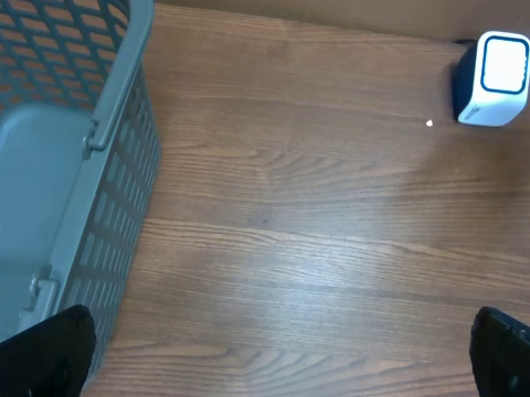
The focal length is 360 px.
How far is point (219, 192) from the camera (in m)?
0.53
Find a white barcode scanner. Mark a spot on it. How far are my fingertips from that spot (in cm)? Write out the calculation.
Where the fingertips would meet: pixel (275, 326), depth ≈ 9.5 cm
White barcode scanner: pixel (493, 72), depth ≈ 54.5 cm
Forward = object depth − fingertip depth = 54.5 − 9.5 = 45.0 cm
Right of the fingertips ≈ 33.0 cm
Down from the fingertips ≈ -22.9 cm
Total distance = √(forward² + right² + down²) = √(45.0² + 33.0² + (-22.9)²) = 60.3 cm
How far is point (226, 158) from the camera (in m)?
0.55
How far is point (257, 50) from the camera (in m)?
0.61
